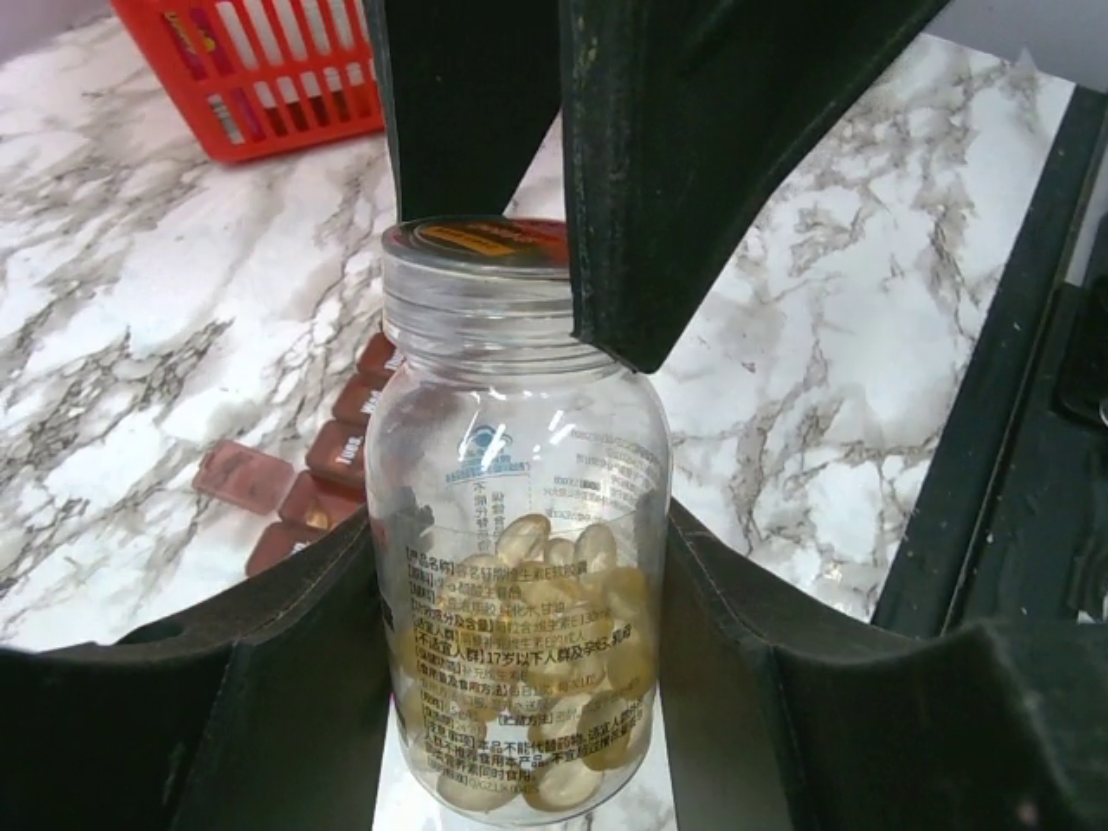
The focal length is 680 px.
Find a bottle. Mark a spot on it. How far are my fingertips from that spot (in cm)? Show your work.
Where the fingertips would meet: pixel (529, 509), depth ≈ 14.9 cm
Bottle: pixel (516, 449), depth ≈ 9.4 cm
Ahead = object depth - fingertip depth = 9.4 - 14.9 = -5.5 cm
Right of the fingertips ≈ 0.1 cm
Down from the fingertips ≈ -1.5 cm
Straight-line distance = sqrt(ahead^2 + right^2 + down^2) = sqrt((-5.5)^2 + 0.1^2 + (-1.5)^2) = 5.7 cm
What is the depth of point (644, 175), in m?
0.08
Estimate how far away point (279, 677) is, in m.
0.08
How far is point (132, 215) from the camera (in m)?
0.43
